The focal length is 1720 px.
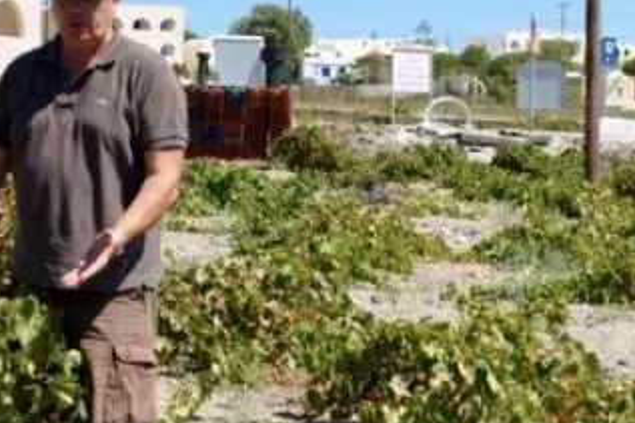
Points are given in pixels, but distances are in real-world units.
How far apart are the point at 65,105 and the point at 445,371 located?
1.86m

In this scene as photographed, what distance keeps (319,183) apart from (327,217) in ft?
22.7

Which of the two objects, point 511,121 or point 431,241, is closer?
point 431,241

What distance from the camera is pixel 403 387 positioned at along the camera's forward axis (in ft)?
21.0

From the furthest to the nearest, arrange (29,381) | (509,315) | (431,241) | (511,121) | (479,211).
(511,121), (479,211), (431,241), (509,315), (29,381)

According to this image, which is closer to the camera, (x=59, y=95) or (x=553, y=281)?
(x=59, y=95)

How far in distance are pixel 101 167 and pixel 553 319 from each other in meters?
5.26

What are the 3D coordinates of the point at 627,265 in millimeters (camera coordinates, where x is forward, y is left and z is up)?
(11573, -2055, -360)

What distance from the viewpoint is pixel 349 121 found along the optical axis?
114ft

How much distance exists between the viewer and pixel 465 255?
46.2ft

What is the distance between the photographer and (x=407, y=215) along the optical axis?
17246 millimetres

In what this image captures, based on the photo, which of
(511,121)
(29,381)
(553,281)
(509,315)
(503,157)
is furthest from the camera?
(511,121)

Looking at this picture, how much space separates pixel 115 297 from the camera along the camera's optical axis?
4.43 metres

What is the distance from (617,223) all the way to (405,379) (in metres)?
9.00

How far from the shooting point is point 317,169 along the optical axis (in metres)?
22.5

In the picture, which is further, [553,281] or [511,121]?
[511,121]

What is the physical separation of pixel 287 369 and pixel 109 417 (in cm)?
385

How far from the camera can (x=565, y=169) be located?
2295cm

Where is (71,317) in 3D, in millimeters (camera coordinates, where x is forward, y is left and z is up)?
(4445, 640, -276)

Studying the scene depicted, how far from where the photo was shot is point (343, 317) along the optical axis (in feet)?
27.3

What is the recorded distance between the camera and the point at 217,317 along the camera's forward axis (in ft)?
27.2

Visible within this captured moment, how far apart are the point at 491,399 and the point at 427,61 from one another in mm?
28243

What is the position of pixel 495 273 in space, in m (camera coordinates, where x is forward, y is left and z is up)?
(13.07, -1.34, -0.47)
